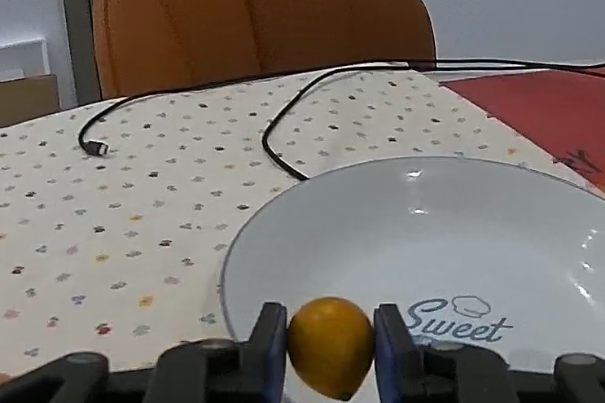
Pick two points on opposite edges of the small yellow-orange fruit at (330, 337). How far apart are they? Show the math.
Physical size ≈ 2.4 cm
Endpoints: (330, 297), (330, 398)
Size in the image = 398 − 297 = 101 px
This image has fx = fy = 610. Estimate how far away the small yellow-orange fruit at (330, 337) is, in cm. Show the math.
Depth = focal length × physical size / size in the image = 610 × 2.4 / 101 = 14.5 cm
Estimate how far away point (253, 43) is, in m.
0.741
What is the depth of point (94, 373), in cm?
8.9
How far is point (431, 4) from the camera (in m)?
1.508
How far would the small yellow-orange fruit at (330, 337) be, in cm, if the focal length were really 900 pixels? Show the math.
Depth = focal length × physical size / size in the image = 900 × 2.4 / 101 = 21.4 cm
